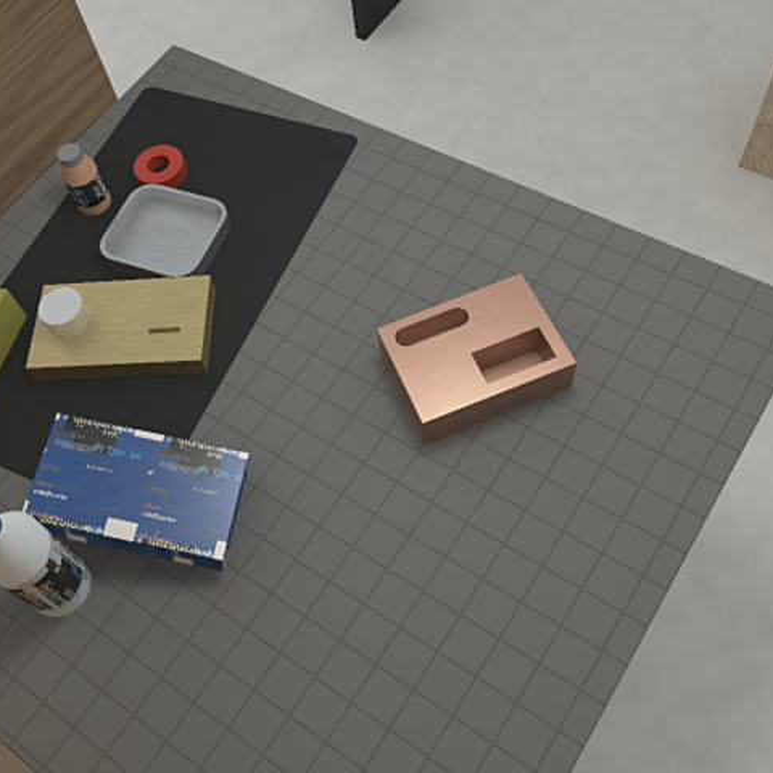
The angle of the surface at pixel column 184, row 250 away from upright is 90 degrees.
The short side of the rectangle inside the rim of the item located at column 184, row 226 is 5 in.
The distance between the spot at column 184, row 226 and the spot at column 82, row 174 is 6 in.
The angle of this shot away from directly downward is 30 degrees.
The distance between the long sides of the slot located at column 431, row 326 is 1 in.
